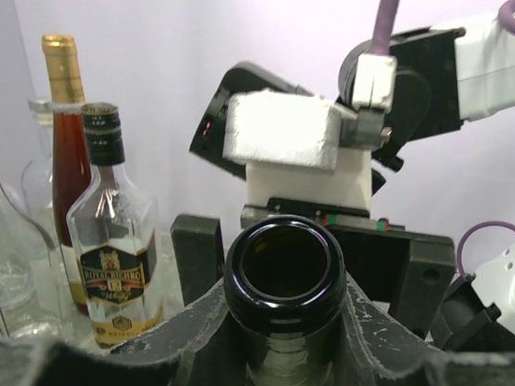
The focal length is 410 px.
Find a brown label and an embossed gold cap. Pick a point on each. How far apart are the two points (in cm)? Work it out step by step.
Brown label: at (115, 331), depth ~ 40.3 cm
Embossed gold cap: at (60, 50), depth ~ 38.6 cm
Offset across the image ~ 27.9 cm
Depth offset = 40.3 - 38.6 = 1.7 cm
Straight-line distance = sqrt(offset across the image**2 + depth offset**2) = sqrt(27.9**2 + 1.7**2) = 28.0 cm
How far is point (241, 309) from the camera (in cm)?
8.9
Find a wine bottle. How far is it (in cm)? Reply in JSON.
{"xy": [71, 159], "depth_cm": 42.5}
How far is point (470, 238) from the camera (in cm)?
63.7
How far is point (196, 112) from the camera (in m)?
0.657
